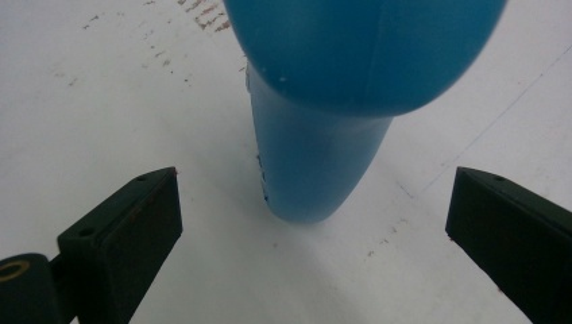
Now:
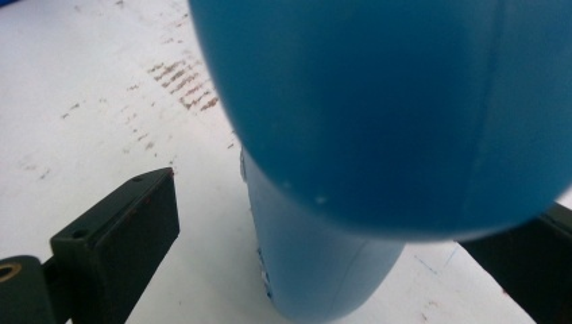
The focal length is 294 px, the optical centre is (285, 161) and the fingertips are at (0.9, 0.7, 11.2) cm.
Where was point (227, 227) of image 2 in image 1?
[234, 142]
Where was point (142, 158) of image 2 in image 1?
[159, 74]
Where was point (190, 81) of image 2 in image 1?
[206, 0]
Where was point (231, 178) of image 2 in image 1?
[241, 100]
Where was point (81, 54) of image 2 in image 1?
out of view
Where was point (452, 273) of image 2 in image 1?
[426, 199]
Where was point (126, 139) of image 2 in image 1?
[144, 55]
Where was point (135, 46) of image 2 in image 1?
out of view
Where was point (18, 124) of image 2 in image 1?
[43, 32]
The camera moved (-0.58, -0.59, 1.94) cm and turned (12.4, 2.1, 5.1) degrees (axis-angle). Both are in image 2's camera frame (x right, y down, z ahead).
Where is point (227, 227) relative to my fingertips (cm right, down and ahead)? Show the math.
In image 1: (234, 142)
Lens distortion: small
Without the rotation = (234, 142) rotated by (-12.4, -2.1, -5.1) degrees = (224, 211)
Parallax in y = 211 - 227 = -16 px
Pixels from centre = 211 - 161 = 50 px
Depth = (focal length * move down - pixels from centre * move ahead) / parallax = (294 * (-0.59) - 50 * 1.94) / (-16) = (-173.46 - 97) / (-16) = -270.46 / (-16) = 16.9 cm
Right of the camera = (x - centre x) * depth / focal length = (227 - 285) * 16.9 / 294 = -3.3 cm
Down from the camera = (y - centre y) * depth / focal length = (227 - 161) * 16.9 / 294 = 3.8 cm
From the fingertips = (right, down, depth) - fingertips = (-3.3, 3.8, 16.9) - (0.9, 0.7, 11.2) = (-4.2, 3.1, 5.7) cm
If I closed now, would that point be between the fingertips? no
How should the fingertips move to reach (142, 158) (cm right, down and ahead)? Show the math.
In image 1: (159, 74)
Lens distortion: small
Without the rotation = (159, 74) rotated by (-12.4, -2.1, -5.1) degrees = (146, 151)
Parallax in y = 151 - 158 = -7 px, too small to triangulate
Estimated depth ~ 20.0 cm
Right of the camera = (x - centre x) * depth / focal length = (142 - 285) * 20.0 / 294 = -9.7 cm
Down from the camera = (y - centre y) * depth / focal length = (158 - 161) * 20.0 / 294 = -0.2 cm
From the fingertips = (right, down, depth) - fingertips = (-9.7, -0.2, 20.0) - (0.9, 0.7, 11.2) = (-10.6, -0.9, 8.8) cm
If I closed now, would that point be between the fingertips? no
